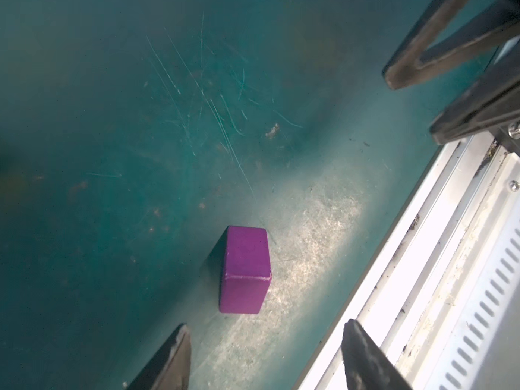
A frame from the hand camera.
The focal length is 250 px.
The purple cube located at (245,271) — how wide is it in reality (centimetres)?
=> I'd put it at 3 centimetres.
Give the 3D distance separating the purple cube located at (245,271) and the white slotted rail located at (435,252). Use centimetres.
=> 17 centimetres or so.
